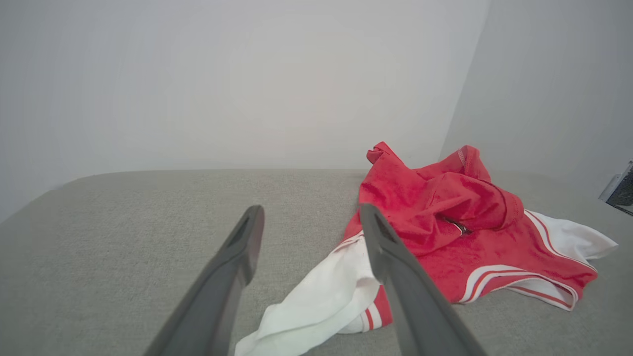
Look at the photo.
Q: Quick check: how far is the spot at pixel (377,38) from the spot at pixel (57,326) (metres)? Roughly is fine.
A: The distance is about 0.68 m.
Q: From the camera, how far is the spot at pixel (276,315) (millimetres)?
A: I'd estimate 172 mm.
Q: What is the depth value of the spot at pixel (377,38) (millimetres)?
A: It's 558 mm away.
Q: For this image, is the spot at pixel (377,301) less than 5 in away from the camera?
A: No.
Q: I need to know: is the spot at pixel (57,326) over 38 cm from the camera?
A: No.
